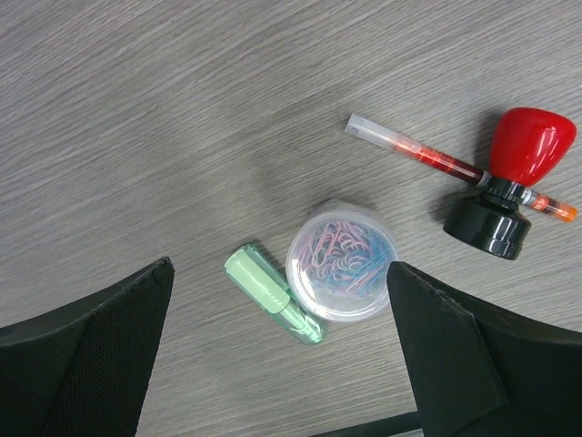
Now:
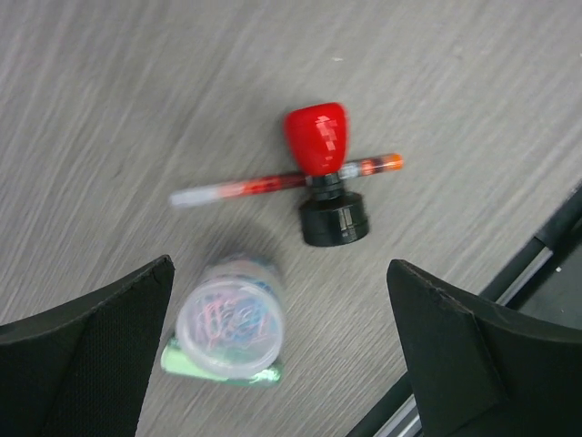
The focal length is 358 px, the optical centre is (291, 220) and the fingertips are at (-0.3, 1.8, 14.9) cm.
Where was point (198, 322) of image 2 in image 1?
[310, 243]
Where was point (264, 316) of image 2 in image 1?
[368, 273]
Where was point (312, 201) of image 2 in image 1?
[481, 198]
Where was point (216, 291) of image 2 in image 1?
[346, 224]
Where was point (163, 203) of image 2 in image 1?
[331, 119]
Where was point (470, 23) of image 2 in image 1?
out of view
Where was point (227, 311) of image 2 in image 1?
[338, 251]
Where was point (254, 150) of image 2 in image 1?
[447, 123]
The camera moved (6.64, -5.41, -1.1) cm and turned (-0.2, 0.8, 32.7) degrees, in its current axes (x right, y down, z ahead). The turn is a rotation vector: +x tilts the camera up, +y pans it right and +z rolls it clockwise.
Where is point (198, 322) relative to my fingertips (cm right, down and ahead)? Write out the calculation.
Match in image 1: (310, 243)
Lens distortion: small
With the camera's turn undone = (310, 243) rotated by (0.2, -0.8, -32.7) degrees = (314, 229)
Disparity in x = 314 - 198 = 116 px
Pixels from centre = 314 - 291 = 23 px
Depth = (focal length · move right - pixels from centre · move ahead) / disparity = (358 · 6.64 - 23 · (-1.1)) / 116 = (2377.12 - (-25.3)) / 116 = 2402.42 / 116 = 20.7 cm
Right of the camera = (x - centre x) · depth / focal length = (198 - 291) · 20.7 / 358 = -5.4 cm
Down from the camera = (y - centre y) · depth / focal length = (322 - 220) · 20.7 / 358 = 5.9 cm
From the fingertips = (right, down, depth) - fingertips = (-5.4, 5.9, 20.7) - (-0.3, 1.8, 14.9) = (-5.1, 4.1, 5.8) cm
Between the fingers? no
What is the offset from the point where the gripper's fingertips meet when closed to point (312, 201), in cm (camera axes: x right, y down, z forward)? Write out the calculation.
Match in image 1: (481, 198)
Lens distortion: small
With the camera's turn undone = (481, 198) rotated by (0.2, -0.8, -32.7) degrees = (433, 100)
Disparity in x = 433 - 312 = 121 px
Pixels from centre = 433 - 291 = 142 px
Depth = (focal length · move right - pixels from centre · move ahead) / disparity = (358 · 6.64 - 142 · (-1.1)) / 121 = (2377.12 - (-156.2)) / 121 = 2533.32 / 121 = 20.9 cm
Right of the camera = (x - centre x) · depth / focal length = (312 - 291) · 20.9 / 358 = 1.2 cm
Down from the camera = (y - centre y) · depth / focal length = (201 - 220) · 20.9 / 358 = -1.1 cm
From the fingertips = (right, down, depth) - fingertips = (1.2, -1.1, 20.9) - (-0.3, 1.8, 14.9) = (1.5, -2.9, 6.0) cm
Between the fingers? no
